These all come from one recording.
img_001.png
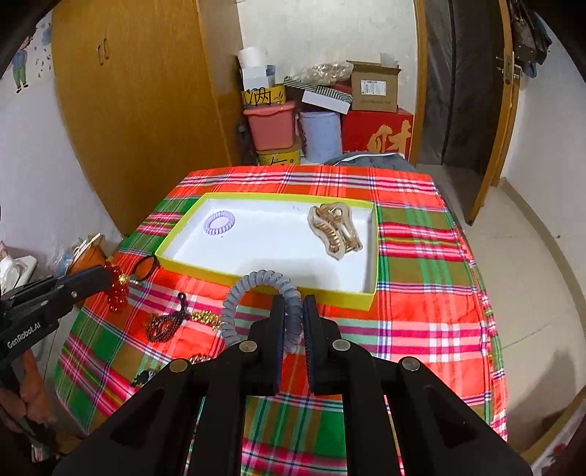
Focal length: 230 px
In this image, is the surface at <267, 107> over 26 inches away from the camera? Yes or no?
yes

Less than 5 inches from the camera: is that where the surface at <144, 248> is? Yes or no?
no

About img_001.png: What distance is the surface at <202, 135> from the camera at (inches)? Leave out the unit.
27

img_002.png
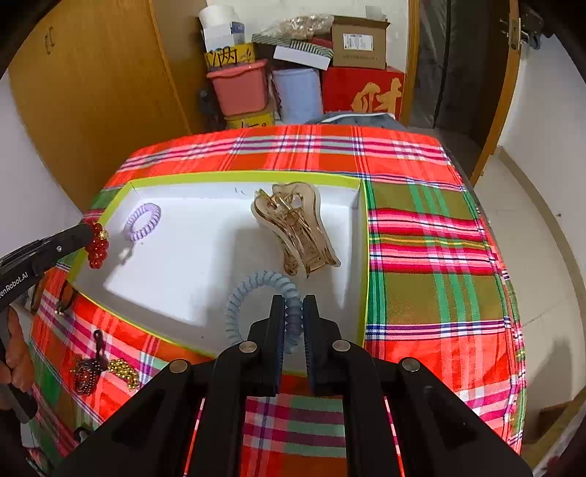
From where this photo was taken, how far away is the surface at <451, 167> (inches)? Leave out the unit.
9

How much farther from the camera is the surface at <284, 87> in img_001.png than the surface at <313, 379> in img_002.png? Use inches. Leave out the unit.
30

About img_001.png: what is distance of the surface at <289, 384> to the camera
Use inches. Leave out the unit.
7

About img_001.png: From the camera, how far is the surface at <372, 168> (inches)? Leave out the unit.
17

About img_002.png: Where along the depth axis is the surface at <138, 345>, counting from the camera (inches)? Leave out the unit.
6

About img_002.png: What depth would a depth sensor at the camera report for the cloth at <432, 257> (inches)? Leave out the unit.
6

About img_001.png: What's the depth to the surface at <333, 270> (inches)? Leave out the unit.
10

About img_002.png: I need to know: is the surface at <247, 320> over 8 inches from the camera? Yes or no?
no

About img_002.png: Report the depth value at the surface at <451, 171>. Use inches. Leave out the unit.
9

